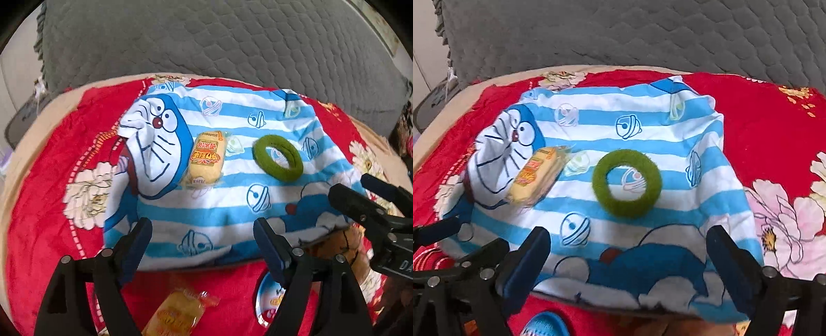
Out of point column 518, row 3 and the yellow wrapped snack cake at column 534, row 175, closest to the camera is the yellow wrapped snack cake at column 534, row 175.
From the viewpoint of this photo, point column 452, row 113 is 42.7 cm away.
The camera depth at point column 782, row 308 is 4.4 cm.
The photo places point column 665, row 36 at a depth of 39.3 cm.
